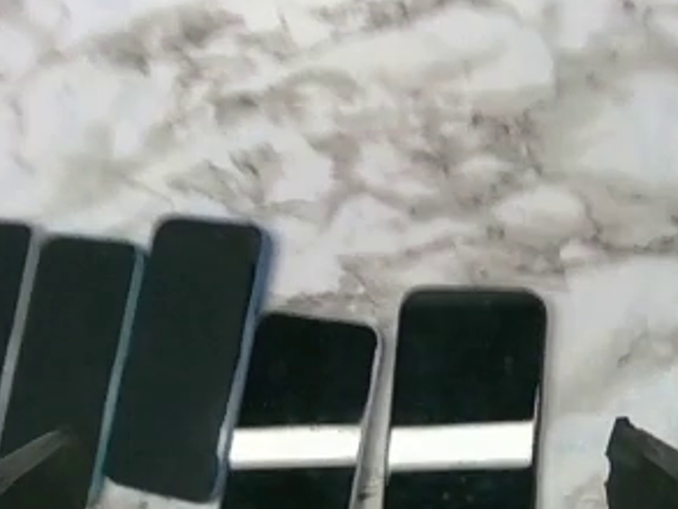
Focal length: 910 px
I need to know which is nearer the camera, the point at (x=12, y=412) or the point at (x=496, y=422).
point at (x=496, y=422)
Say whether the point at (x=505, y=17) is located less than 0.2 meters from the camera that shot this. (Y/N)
N.
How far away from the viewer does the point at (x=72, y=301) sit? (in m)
0.508
